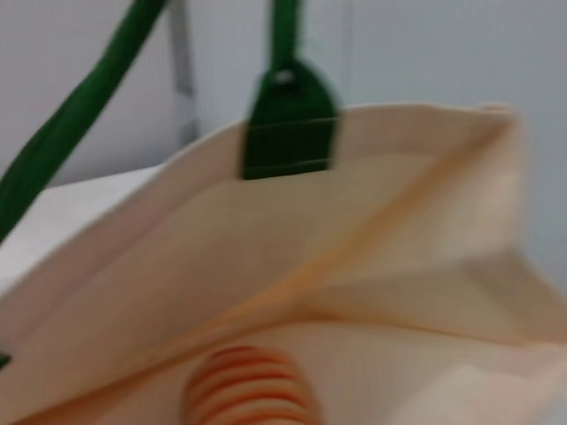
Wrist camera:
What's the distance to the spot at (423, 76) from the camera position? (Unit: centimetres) 47.0 centimetres
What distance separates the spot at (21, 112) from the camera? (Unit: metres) 0.712 metres
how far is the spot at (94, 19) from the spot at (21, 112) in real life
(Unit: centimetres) 15.9 centimetres
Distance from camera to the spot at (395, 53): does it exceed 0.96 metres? no
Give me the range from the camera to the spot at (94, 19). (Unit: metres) 0.730 metres
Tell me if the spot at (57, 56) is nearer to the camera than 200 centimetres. yes
